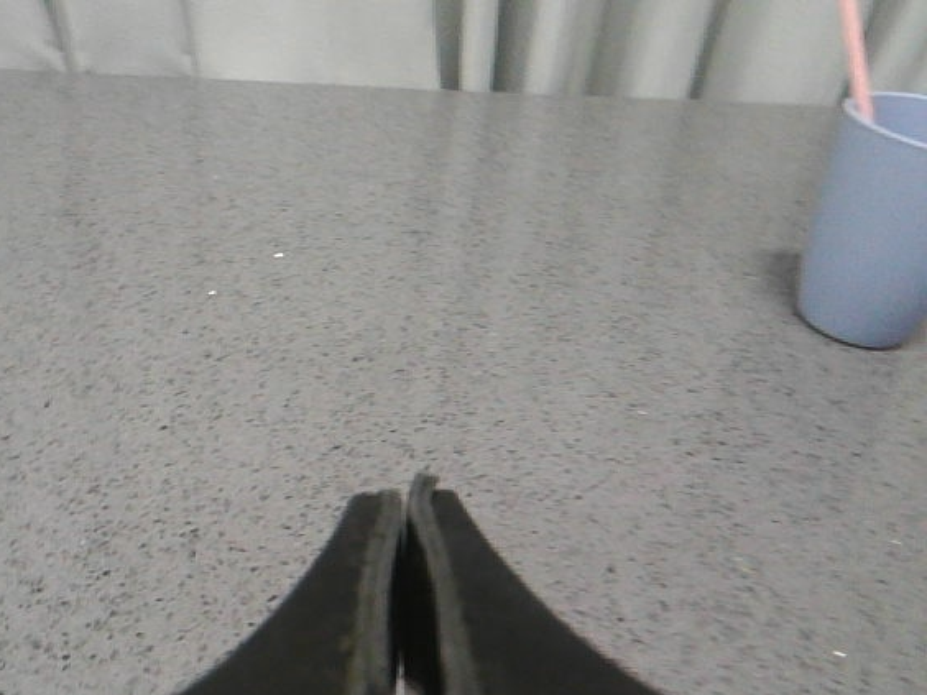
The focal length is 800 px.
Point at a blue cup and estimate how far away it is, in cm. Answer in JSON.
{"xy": [863, 275], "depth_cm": 37.5}
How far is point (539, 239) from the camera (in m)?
0.467
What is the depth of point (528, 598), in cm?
8.6
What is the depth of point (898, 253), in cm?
35.9
